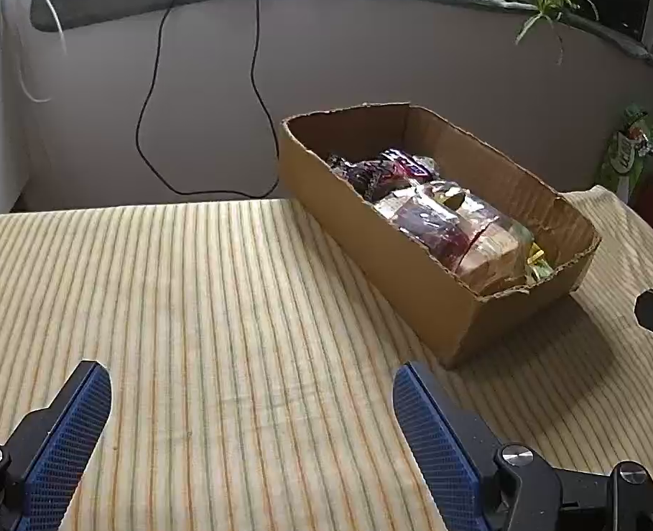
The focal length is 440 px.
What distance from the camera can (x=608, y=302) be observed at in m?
0.336

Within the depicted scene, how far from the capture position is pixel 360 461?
0.704ft

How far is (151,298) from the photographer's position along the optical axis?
279 mm

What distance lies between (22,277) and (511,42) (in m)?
0.776

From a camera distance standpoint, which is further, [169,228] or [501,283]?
[169,228]

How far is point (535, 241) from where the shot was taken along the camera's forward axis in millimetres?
362

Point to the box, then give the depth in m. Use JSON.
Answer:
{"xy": [375, 238], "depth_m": 0.295}

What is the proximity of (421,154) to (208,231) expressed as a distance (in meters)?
0.247

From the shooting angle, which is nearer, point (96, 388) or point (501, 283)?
point (96, 388)

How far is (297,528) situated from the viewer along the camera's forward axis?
7.13 inches

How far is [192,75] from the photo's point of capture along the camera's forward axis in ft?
1.853

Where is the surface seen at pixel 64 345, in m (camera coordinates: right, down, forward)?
(-0.161, 0.052, 0.237)

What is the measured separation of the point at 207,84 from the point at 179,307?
42.4 cm

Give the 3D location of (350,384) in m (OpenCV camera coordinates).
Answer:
(0.016, 0.069, 0.253)

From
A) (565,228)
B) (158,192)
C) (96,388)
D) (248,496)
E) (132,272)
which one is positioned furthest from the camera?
(158,192)

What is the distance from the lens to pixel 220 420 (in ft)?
0.726

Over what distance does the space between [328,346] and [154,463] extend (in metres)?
0.126

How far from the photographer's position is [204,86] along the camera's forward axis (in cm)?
58.0
